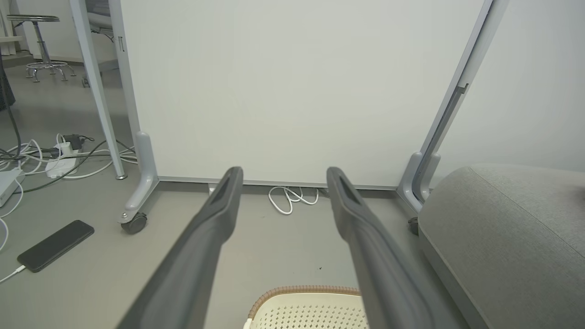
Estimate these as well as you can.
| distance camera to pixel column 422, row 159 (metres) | 0.845 |
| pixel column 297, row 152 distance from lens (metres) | 0.766 |
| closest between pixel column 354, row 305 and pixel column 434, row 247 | pixel column 354, row 305 |
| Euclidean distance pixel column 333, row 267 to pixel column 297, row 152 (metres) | 0.371 |
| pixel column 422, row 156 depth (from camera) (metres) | 0.825 |
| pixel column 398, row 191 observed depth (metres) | 0.896 |
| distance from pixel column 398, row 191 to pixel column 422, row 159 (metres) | 0.155 |
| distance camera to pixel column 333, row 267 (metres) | 0.628 |
